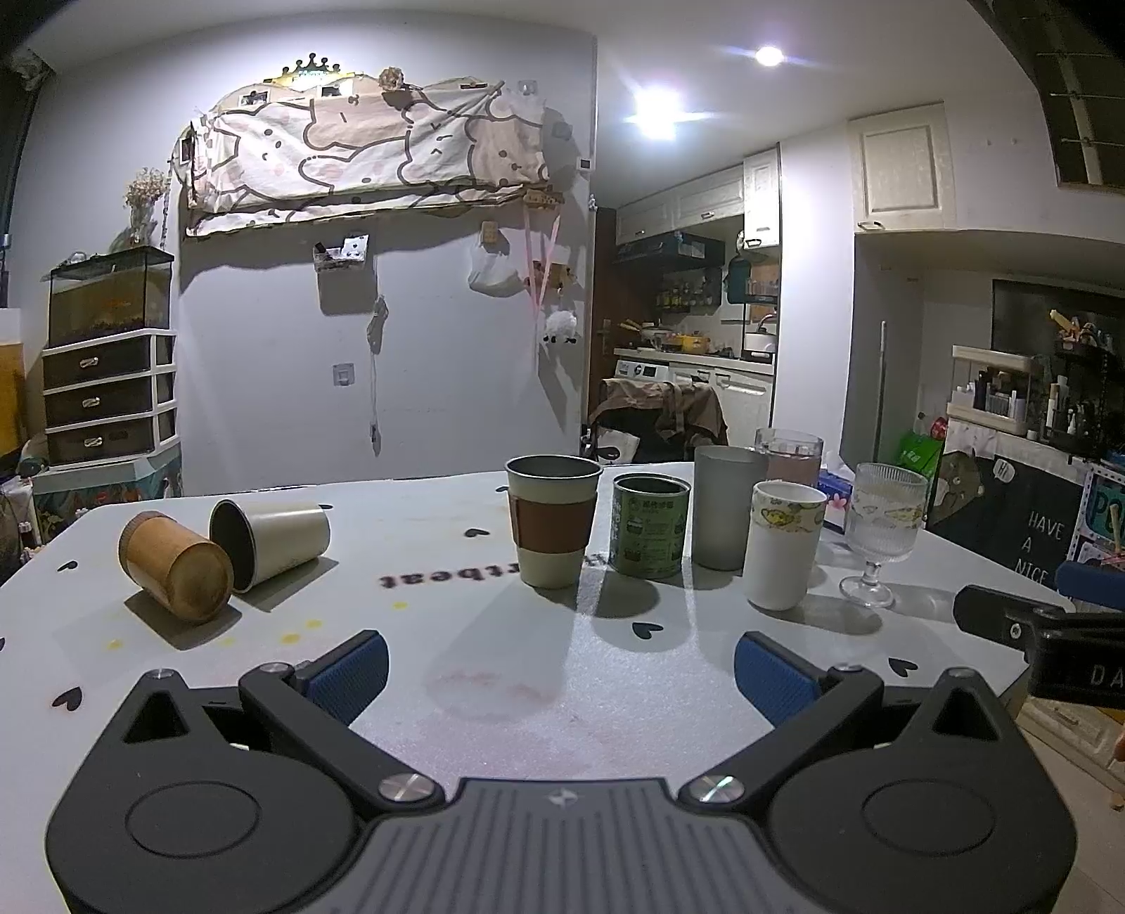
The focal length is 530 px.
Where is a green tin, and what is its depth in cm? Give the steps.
Position in the image: (649, 524)
Endpoints: (611, 522), (685, 529)
Span in the image = sqrt((685 - 611)**2 + (529 - 522)**2) = 74 px
True span ~ 6.9 cm
Distance from the camera = focal length * true span / span in the image = 530 * 6.9 / 74 = 49.4 cm
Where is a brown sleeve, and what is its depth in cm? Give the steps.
Position in the image: (553, 521)
Endpoints: (512, 522), (591, 526)
Span in the image = sqrt((591 - 512)**2 + (526 - 522)**2) = 79 px
True span ~ 6.6 cm
Distance from the camera = focal length * true span / span in the image = 530 * 6.6 / 79 = 44.3 cm
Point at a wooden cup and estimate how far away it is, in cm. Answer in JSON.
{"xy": [176, 568], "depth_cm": 31.9}
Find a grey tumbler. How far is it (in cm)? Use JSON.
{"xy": [725, 507], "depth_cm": 47.5}
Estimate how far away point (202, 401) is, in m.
1.093
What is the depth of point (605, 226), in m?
3.332
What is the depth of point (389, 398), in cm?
128.2
